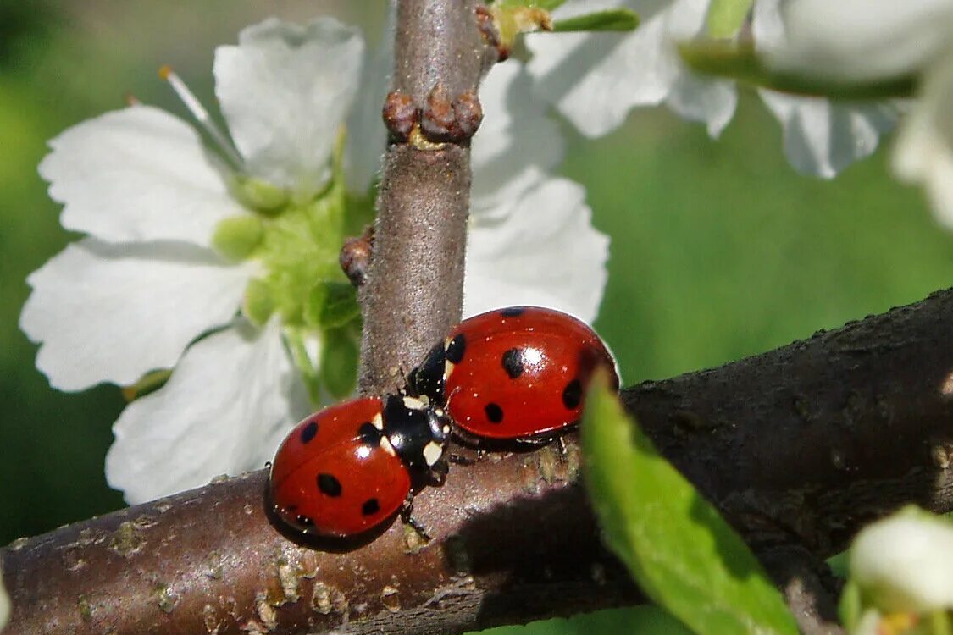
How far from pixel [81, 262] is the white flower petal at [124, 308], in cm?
approx. 0.3 centimetres

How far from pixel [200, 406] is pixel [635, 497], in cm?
approx. 3.6 centimetres

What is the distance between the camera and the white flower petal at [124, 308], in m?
approx. 0.090 metres

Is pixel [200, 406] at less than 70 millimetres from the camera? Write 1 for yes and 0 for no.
0

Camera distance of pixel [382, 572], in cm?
approx. 7.3 centimetres

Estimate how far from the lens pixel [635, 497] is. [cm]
approx. 5.9 centimetres

